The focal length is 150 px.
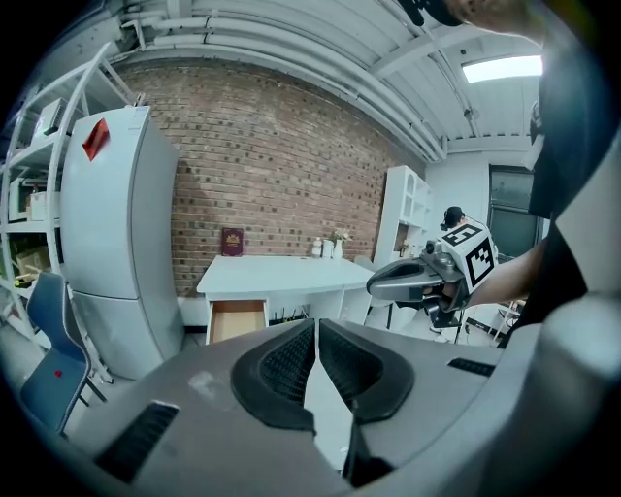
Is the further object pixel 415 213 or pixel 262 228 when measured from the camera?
pixel 415 213

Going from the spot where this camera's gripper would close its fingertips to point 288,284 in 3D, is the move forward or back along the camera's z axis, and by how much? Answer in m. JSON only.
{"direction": "forward", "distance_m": 0.688}

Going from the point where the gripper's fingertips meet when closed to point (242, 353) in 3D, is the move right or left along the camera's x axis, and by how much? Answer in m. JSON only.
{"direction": "left", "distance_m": 0.039}

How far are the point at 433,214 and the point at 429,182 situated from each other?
0.640m

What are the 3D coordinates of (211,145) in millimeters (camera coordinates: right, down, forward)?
(-779, -784, 851)

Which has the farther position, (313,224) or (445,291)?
(313,224)

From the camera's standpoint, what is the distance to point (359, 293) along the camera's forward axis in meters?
1.182

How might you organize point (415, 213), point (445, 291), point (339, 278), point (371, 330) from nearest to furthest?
1. point (371, 330)
2. point (445, 291)
3. point (339, 278)
4. point (415, 213)

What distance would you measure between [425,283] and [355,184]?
5.272 feet

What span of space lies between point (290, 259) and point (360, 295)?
676 millimetres

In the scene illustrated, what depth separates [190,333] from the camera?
3.187ft

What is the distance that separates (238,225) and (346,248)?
1160mm

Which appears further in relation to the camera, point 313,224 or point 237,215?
point 313,224

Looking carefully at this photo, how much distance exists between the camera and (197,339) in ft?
3.100

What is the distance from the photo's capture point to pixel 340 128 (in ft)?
4.323

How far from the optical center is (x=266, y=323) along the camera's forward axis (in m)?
0.718

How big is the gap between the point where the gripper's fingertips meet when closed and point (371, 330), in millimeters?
42

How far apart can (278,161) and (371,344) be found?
135.9cm

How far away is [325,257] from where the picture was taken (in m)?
1.451

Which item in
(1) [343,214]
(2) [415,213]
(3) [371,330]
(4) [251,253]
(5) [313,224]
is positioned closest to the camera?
(3) [371,330]

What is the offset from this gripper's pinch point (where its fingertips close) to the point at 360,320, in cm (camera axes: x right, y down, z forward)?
(41.7, 60.4, 108.8)

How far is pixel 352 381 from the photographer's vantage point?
62mm

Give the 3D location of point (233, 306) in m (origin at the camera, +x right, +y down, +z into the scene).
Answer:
(-0.456, 0.338, 0.747)

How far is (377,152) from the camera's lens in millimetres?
1625

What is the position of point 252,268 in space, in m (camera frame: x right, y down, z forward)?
(-0.401, 0.140, 0.931)

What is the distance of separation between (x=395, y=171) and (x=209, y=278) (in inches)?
84.57

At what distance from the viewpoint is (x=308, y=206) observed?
1.339 metres
